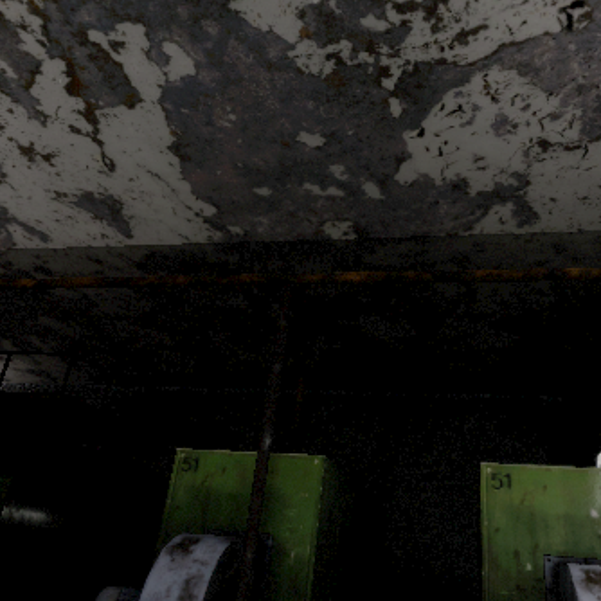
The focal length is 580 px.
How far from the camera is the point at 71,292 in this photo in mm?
13579

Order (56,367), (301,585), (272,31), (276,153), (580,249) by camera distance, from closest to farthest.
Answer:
(272,31), (301,585), (276,153), (580,249), (56,367)

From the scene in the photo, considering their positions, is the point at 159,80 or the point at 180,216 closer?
the point at 159,80

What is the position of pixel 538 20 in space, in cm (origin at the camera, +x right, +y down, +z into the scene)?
(246, -288, 567)

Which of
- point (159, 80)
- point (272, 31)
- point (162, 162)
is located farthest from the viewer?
point (162, 162)

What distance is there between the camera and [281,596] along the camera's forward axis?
6.73 m

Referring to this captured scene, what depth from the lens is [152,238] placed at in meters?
10.8

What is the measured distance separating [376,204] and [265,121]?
2.29 metres

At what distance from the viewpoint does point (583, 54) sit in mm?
5950

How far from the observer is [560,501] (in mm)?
6329

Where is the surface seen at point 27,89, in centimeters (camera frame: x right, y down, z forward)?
(-345, -272, 770)

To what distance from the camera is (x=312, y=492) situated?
7151 mm

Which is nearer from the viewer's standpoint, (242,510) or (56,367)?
(242,510)

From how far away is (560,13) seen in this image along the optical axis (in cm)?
556

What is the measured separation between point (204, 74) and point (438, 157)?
322 cm

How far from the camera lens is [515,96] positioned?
21.7 feet

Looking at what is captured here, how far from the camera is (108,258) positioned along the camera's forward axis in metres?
11.8

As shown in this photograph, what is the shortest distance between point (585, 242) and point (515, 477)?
453 centimetres

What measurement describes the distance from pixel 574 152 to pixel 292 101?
3754 mm

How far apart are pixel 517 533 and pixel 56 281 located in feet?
19.9

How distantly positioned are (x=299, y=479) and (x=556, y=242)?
5.69 m

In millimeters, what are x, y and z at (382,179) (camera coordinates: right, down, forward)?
(1232, -1789, 8352)

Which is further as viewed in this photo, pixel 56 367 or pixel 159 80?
pixel 56 367
